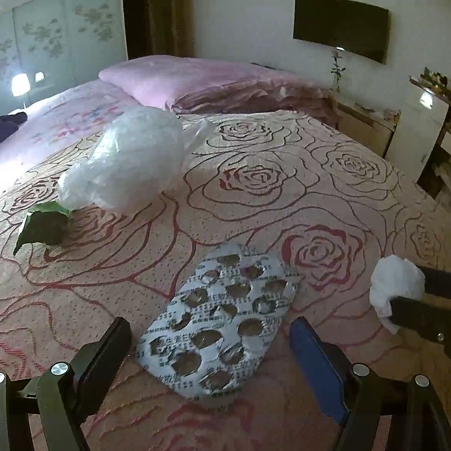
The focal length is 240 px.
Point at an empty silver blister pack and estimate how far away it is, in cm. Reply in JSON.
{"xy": [222, 323], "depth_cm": 11.5}
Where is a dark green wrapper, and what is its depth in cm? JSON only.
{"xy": [43, 226], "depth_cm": 13.6}
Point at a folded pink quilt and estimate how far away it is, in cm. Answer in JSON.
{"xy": [221, 90], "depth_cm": 58.6}
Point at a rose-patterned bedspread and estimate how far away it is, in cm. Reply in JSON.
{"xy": [267, 187], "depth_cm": 19.8}
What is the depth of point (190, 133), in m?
0.152
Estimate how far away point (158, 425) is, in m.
0.090
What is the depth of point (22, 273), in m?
0.138
